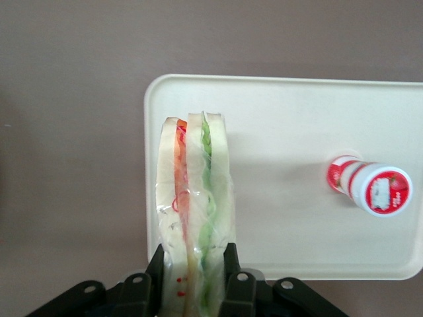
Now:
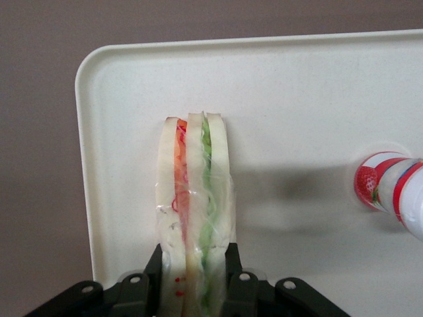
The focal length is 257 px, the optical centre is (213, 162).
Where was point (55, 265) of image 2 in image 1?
[118, 226]
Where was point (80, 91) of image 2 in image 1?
[148, 104]
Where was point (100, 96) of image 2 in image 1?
[161, 108]
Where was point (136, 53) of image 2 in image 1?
[188, 80]
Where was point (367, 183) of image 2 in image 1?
[334, 175]
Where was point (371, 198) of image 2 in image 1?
[336, 184]
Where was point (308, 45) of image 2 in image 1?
[304, 83]
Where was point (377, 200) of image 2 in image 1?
[340, 185]
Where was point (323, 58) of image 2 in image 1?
[313, 93]
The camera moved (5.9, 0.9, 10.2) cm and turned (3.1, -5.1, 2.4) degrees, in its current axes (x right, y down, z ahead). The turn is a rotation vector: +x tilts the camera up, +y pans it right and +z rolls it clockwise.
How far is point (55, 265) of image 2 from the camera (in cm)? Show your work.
Same point in image 1: (118, 226)
Lens distortion: small
Corrected for the turn = (118, 226) rotated by (-3.1, 5.1, -2.4) degrees = (145, 242)
Parallax in x = 145 - 55 = 90 px
Pixels from centre = 145 - 213 = -68 px
Depth = (focal length × move right - pixels from centre × move ahead) / parallax = (257 × 5.9 - (-68) × 10.2) / 90 = (1516.3 - (-693.6)) / 90 = 2209.9 / 90 = 24.6 cm
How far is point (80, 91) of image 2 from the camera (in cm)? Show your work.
Same point in image 1: (148, 104)
Lens distortion: small
Corrected for the turn = (148, 104) rotated by (-3.1, 5.1, -2.4) degrees = (170, 122)
Parallax in x = 170 - 80 = 90 px
Pixels from centre = 170 - 213 = -43 px
Depth = (focal length × move right - pixels from centre × move ahead) / parallax = (257 × 5.9 - (-43) × 10.2) / 90 = (1516.3 - (-438.6)) / 90 = 1954.9 / 90 = 21.7 cm
